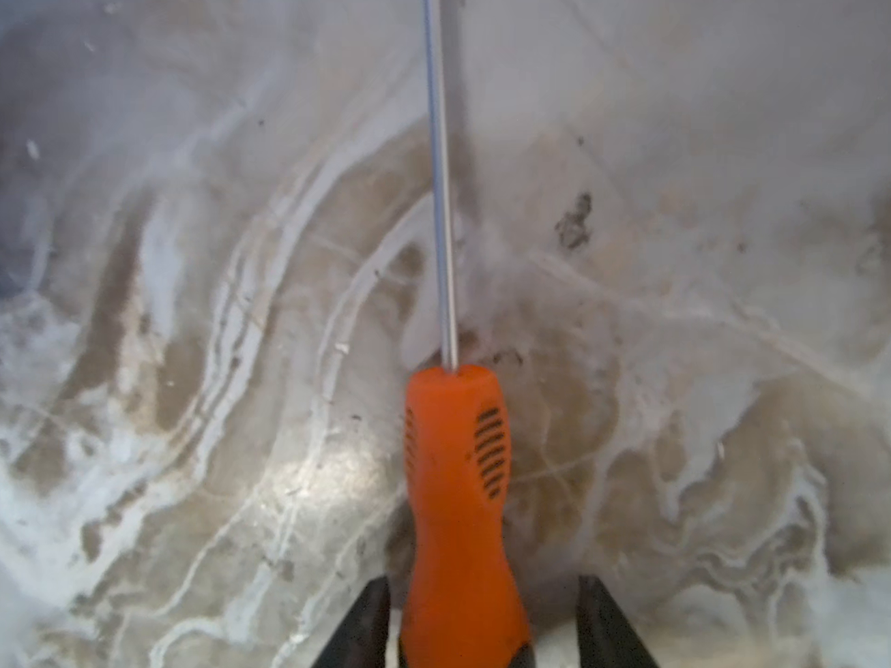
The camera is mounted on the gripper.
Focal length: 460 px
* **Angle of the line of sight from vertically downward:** 16°
